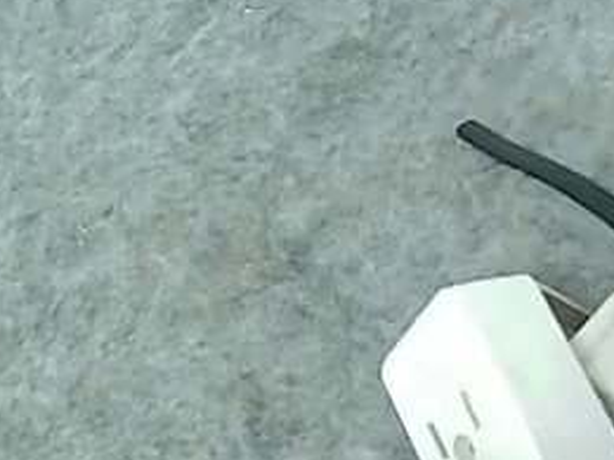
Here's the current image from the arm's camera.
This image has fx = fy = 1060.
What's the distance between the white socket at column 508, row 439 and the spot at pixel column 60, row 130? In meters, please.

My estimate is 0.169 m.

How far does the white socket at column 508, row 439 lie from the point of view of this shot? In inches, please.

Roughly 6.6 in.

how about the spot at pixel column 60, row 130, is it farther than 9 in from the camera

Yep

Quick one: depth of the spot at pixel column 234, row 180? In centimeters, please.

About 25.8 cm from the camera.

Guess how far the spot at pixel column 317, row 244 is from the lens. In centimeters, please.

Looks like 23.7 cm.

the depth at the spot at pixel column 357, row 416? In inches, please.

The depth is 8.2 in.

